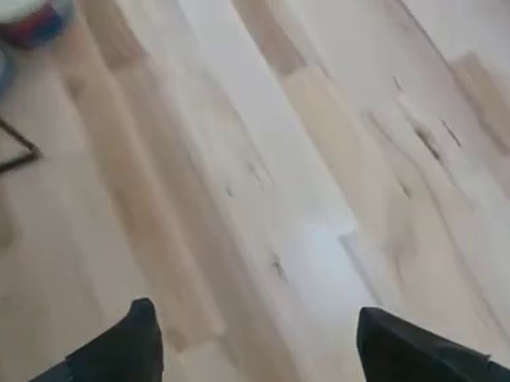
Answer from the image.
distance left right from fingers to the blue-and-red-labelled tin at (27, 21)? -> left by 19 cm
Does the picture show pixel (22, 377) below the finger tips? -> yes
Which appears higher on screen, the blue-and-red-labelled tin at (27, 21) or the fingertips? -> the blue-and-red-labelled tin at (27, 21)
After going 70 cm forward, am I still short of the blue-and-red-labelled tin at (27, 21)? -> no
